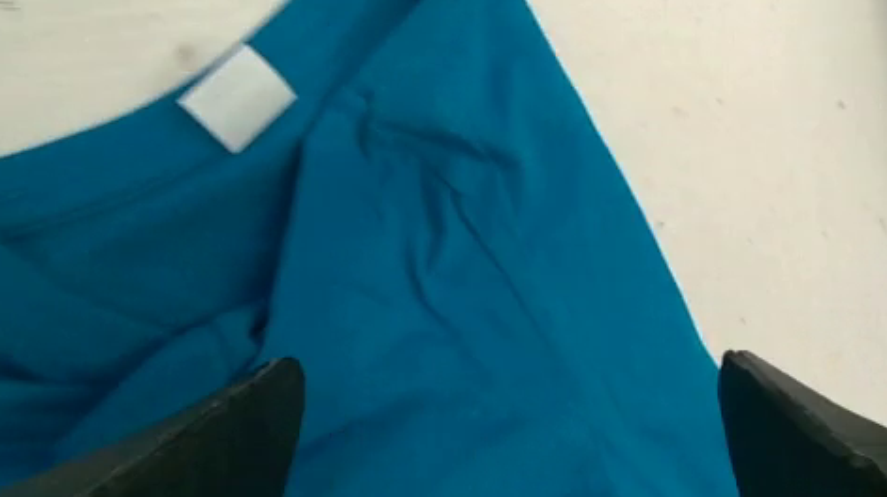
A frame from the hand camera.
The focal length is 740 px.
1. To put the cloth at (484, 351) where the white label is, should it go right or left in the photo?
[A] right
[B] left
B
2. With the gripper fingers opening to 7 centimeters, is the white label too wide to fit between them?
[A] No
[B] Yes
A
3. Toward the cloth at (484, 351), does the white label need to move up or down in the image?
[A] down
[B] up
A
